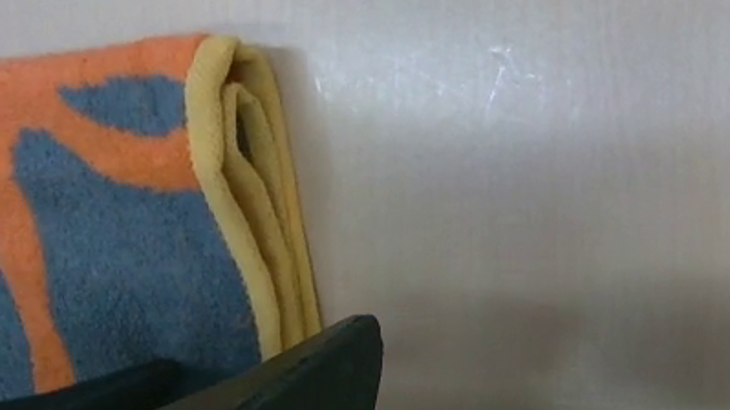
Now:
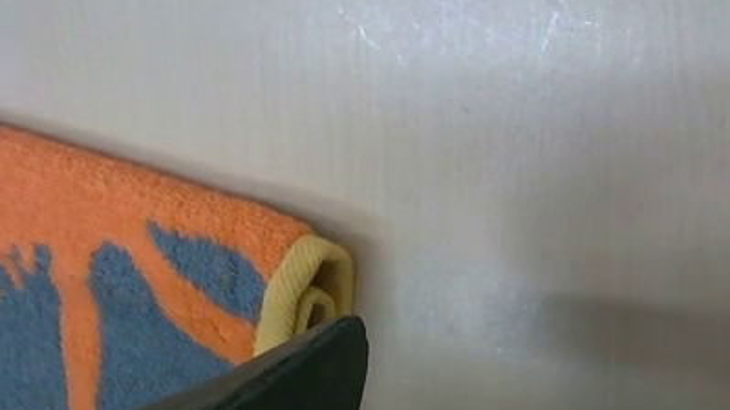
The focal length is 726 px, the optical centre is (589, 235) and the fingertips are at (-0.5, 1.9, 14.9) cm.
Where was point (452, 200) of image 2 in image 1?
[407, 239]
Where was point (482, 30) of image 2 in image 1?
[433, 83]
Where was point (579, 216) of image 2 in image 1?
[527, 251]
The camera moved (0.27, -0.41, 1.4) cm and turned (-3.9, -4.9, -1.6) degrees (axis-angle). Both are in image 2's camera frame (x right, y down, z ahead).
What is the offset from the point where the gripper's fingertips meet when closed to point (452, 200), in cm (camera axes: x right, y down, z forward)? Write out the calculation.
Match in image 1: (407, 239)
Lens distortion: small
Without the rotation = (407, 239) rotated by (3.9, 4.9, 1.6) degrees = (472, 186)
Parallax in x = 472 - 452 = 20 px
Pixels from centre = 472 - 589 = -117 px
Depth = (focal length · move right - pixels from centre · move ahead) / parallax = (726 · 0.27 - (-117) · 1.4) / 20 = (196.02 - (-163.8)) / 20 = 359.82 / 20 = 18.0 cm
Right of the camera = (x - centre x) · depth / focal length = (452 - 589) · 18.0 / 726 = -3.4 cm
Down from the camera = (y - centre y) · depth / focal length = (200 - 235) · 18.0 / 726 = -0.9 cm
From the fingertips = (right, down, depth) - fingertips = (-3.4, -0.9, 18.0) - (-0.5, 1.9, 14.9) = (-2.9, -2.8, 3.1) cm
Between the fingers? no
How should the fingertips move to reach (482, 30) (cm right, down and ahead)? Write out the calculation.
Match in image 1: (433, 83)
Lens distortion: small
Without the rotation = (433, 83) rotated by (3.9, 4.9, 1.6) degrees = (500, 30)
Parallax in x = 500 - 482 = 18 px
Pixels from centre = 500 - 589 = -89 px
Depth = (focal length · move right - pixels from centre · move ahead) / parallax = (726 · 0.27 - (-89) · 1.4) / 18 = (196.02 - (-124.6)) / 18 = 320.62 / 18 = 17.8 cm
Right of the camera = (x - centre x) · depth / focal length = (482 - 589) · 17.8 / 726 = -2.6 cm
Down from the camera = (y - centre y) · depth / focal length = (30 - 235) · 17.8 / 726 = -5.0 cm
From the fingertips = (right, down, depth) - fingertips = (-2.6, -5.0, 17.8) - (-0.5, 1.9, 14.9) = (-2.1, -6.9, 2.9) cm
Between the fingers? no
